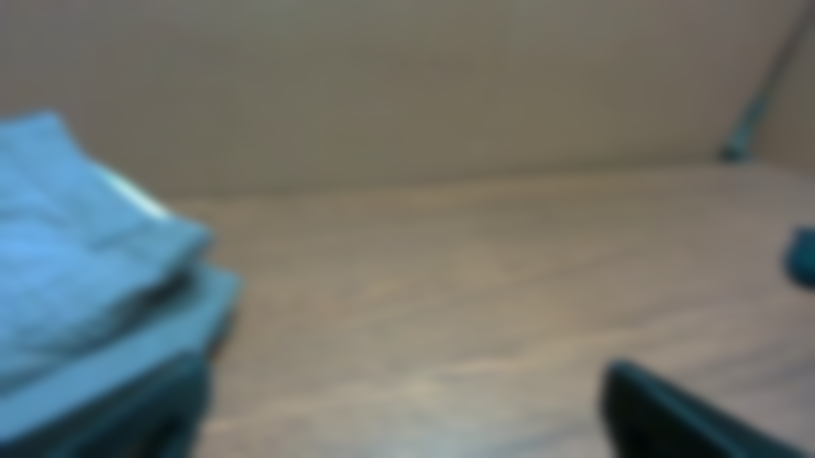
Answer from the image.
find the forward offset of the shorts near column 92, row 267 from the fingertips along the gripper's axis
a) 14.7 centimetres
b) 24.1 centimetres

a) 14.7 centimetres

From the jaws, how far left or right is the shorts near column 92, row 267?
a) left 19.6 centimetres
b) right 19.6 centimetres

a) left 19.6 centimetres

